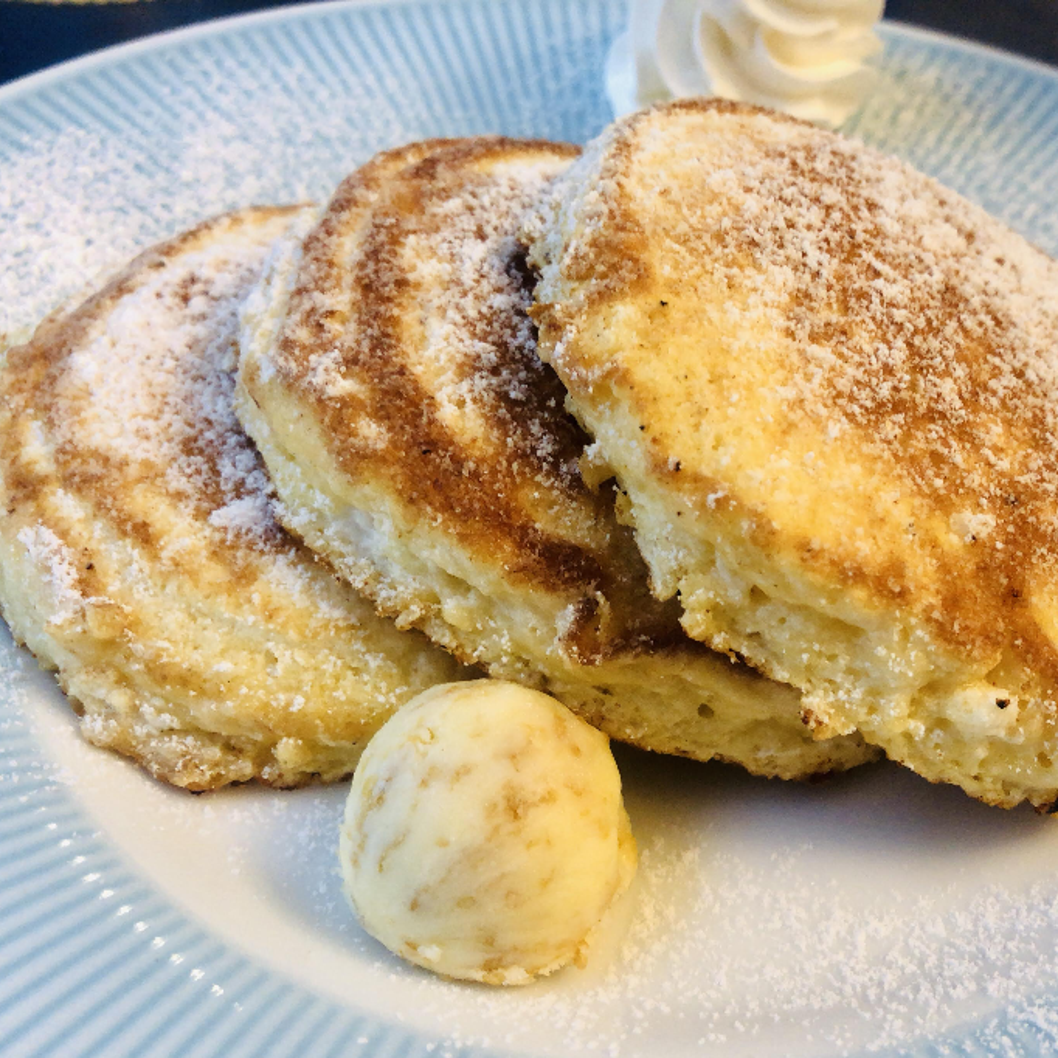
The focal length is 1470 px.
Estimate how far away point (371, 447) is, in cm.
19.0
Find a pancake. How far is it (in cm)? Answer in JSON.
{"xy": [891, 449], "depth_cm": 19.1}
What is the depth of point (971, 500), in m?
0.195
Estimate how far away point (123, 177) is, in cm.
27.7
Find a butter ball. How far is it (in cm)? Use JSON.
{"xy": [486, 832], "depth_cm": 17.9}
